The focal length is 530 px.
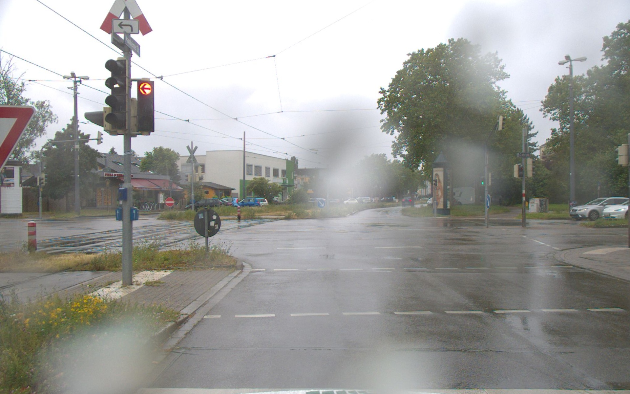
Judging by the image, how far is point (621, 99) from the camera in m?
39.5

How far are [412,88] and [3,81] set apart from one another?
36676mm

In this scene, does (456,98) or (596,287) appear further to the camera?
(456,98)

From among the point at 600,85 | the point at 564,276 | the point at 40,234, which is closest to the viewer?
the point at 564,276

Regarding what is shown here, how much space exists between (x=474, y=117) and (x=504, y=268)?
4043 centimetres

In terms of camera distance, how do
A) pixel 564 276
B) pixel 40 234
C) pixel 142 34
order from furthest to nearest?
pixel 40 234, pixel 564 276, pixel 142 34

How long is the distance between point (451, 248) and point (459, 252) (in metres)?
0.99

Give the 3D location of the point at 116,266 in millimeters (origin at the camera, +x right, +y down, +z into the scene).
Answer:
(-4179, 1417, 10853)

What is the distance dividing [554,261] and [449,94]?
41.9 meters

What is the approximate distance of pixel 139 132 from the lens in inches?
346

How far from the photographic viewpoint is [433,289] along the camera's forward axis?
864 cm

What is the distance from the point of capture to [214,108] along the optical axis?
9145mm

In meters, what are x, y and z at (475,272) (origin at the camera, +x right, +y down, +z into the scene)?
(3.13, 1.51, 10.65)

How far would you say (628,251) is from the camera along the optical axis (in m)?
14.0

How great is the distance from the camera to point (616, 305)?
7.58 m

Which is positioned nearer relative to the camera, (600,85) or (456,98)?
(600,85)

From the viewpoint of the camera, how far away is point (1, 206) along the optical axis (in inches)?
1966

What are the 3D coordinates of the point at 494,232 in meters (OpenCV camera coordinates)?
(6.86, 1.45, 20.85)

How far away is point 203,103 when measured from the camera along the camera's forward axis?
917cm

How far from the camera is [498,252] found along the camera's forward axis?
14.5 metres

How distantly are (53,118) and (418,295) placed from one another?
49.8m

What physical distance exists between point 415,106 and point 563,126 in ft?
46.1

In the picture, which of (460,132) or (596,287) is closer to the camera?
(596,287)
